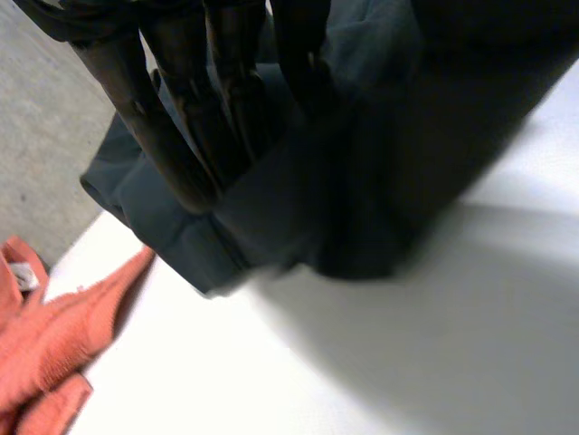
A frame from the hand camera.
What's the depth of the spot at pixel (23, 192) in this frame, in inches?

approx. 21.7in

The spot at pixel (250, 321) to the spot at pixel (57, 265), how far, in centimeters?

approx. 55.1cm

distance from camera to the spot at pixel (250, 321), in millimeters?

approx. 165mm

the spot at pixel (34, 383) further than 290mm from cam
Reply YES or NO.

NO

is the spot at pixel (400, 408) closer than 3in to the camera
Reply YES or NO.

NO

